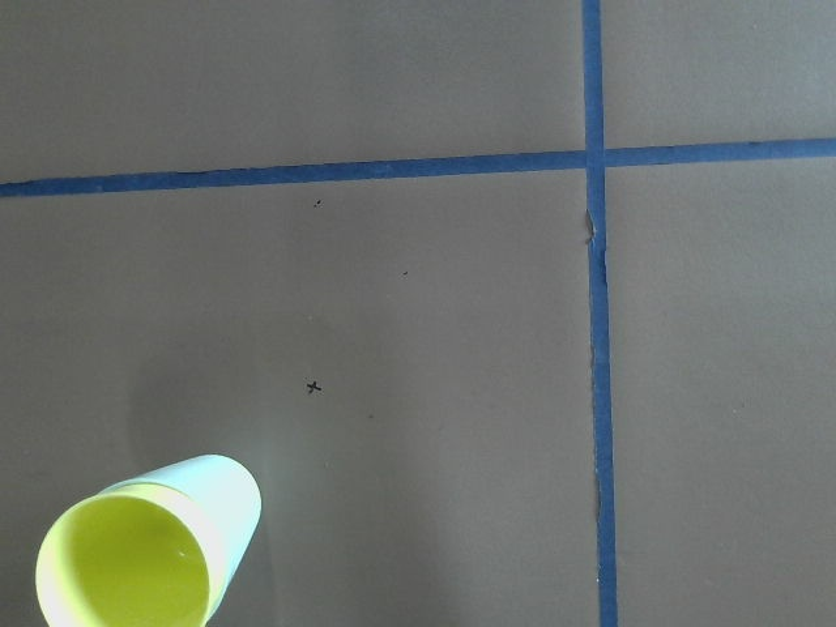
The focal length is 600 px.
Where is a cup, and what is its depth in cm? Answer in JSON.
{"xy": [149, 551], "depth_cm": 31.4}
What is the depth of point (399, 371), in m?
0.346
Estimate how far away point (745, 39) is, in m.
0.331
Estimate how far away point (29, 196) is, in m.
0.353
